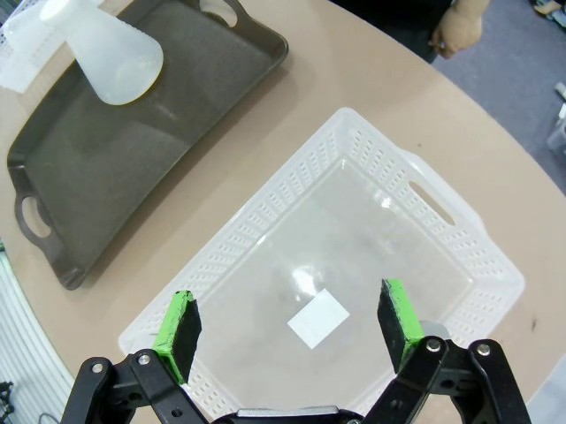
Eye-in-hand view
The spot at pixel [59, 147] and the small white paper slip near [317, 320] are 41.9 cm apart.
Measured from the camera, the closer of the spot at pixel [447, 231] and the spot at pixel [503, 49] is the spot at pixel [447, 231].
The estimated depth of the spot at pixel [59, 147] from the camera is 37.8 cm.
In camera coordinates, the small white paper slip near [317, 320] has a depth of 29.9 cm.
